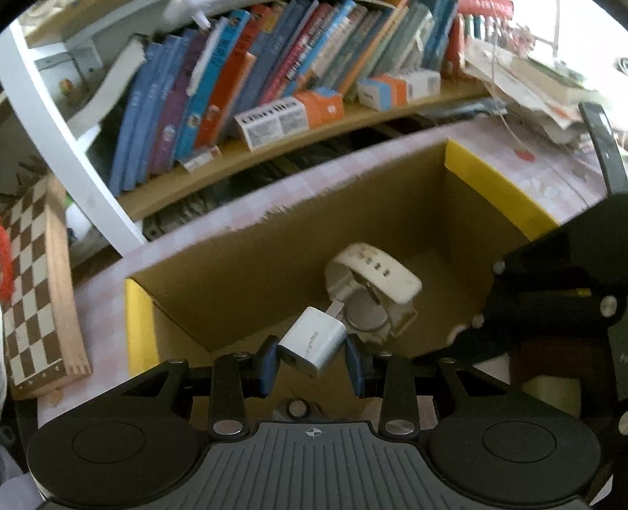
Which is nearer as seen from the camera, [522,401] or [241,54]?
[522,401]

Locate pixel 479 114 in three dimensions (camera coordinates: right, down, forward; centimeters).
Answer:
(31.1, -29.5, 43.1)

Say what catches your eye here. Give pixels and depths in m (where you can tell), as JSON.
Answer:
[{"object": "open cardboard box", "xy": [250, 270], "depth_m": 0.189}, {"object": "white watch", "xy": [371, 292]}, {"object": "white charger", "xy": [311, 340], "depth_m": 0.145}]

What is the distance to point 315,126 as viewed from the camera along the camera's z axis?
0.372 m

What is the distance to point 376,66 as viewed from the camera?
38.1 cm

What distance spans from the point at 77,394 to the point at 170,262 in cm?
24.9

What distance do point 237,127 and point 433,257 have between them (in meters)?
0.318

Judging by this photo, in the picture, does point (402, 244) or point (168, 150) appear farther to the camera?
point (168, 150)

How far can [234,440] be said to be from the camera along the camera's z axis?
0.052 m

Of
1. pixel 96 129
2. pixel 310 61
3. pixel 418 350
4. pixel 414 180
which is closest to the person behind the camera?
pixel 414 180

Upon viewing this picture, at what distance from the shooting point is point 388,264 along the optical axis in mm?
165

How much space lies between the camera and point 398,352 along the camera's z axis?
0.219m

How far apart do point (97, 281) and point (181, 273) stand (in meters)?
0.278

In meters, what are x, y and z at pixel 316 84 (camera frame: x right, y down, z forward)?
(0.003, -0.281, 0.380)

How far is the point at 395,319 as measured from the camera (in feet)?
0.570

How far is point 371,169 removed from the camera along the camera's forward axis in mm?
174

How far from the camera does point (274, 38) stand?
302 mm

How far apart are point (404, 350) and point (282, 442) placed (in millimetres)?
188
